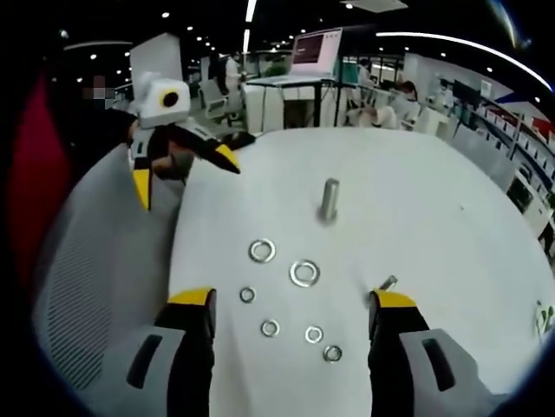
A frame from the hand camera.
the spot at (251, 203) z-depth: 30 centimetres
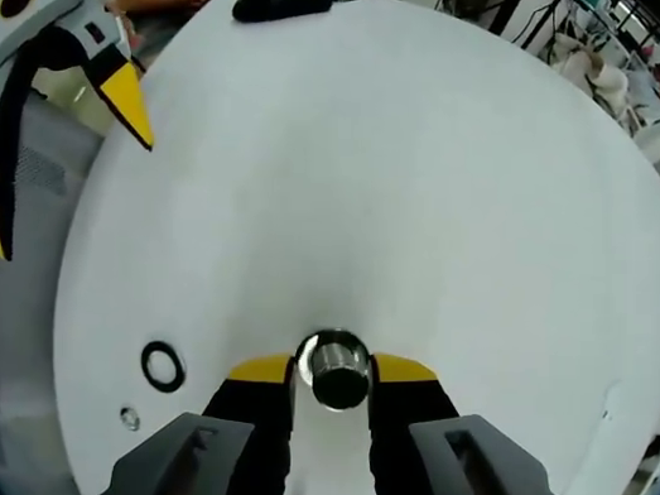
the spot at (133, 133) z-depth: 10 centimetres
